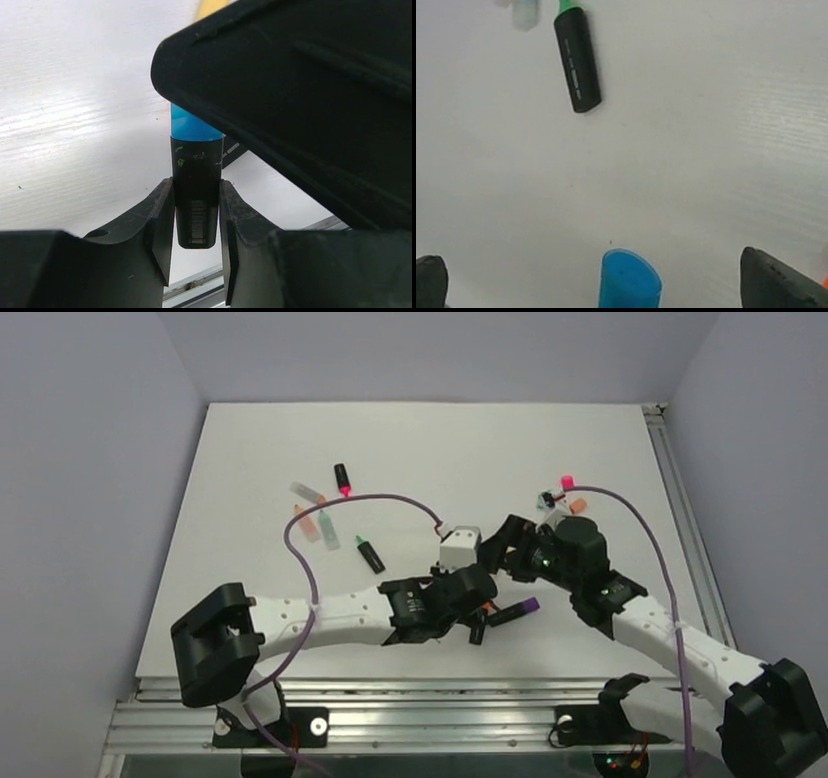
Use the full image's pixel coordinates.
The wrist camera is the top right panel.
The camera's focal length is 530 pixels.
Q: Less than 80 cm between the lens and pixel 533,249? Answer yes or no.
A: yes
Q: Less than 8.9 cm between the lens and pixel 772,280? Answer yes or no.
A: no
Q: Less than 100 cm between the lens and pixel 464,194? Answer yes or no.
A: yes
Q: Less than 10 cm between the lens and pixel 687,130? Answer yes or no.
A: no
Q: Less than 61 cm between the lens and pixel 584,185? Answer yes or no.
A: yes
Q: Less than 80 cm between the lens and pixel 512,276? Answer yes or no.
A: yes
